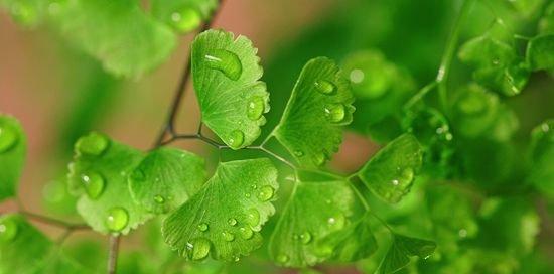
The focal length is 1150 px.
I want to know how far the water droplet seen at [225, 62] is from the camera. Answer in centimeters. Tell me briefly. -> Depth: 14.4 centimeters.
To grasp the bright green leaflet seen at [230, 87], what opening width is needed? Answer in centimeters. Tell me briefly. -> roughly 0.8 centimeters
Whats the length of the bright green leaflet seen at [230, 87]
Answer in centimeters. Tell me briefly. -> I'd say 1.5 centimeters.
